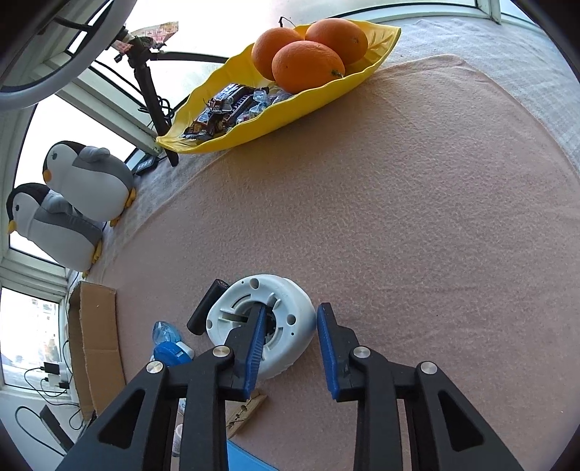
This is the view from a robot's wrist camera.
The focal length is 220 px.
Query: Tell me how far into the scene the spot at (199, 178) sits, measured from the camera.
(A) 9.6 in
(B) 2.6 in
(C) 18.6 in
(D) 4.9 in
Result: A
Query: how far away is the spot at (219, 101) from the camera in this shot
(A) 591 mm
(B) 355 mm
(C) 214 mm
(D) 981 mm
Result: C
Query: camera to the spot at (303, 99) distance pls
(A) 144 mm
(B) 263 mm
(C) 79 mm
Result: A
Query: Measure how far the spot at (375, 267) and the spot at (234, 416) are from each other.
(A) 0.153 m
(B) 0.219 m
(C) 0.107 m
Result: A
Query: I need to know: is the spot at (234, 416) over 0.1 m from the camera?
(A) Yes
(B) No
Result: A
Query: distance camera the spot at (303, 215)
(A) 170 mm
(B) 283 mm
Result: A
